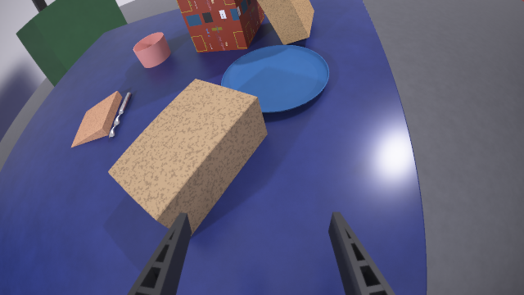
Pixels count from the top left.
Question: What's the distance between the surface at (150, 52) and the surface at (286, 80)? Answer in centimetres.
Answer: 26.5

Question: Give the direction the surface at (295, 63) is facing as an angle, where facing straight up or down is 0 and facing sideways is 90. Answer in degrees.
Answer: 0

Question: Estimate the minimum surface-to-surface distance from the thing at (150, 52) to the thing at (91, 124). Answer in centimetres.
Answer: 8.0

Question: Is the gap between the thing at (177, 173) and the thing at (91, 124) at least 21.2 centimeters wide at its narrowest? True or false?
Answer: False

